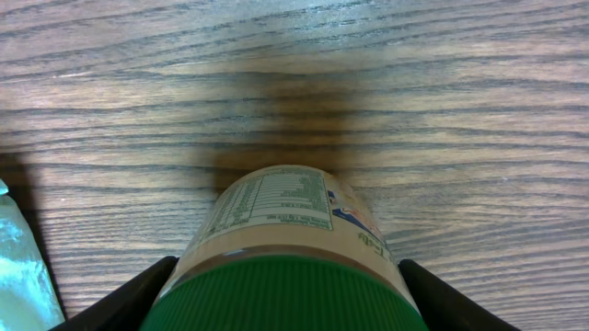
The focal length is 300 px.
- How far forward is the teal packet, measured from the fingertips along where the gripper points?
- 0.015m
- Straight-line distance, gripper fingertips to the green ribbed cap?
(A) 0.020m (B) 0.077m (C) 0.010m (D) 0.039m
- (D) 0.039m
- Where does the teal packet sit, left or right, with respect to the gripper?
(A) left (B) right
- (A) left
